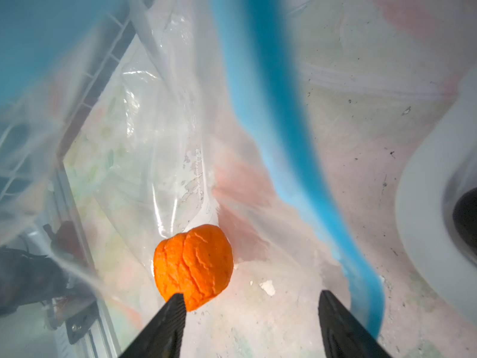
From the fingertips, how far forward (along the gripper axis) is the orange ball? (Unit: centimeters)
5.8 cm
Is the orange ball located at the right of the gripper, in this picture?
No
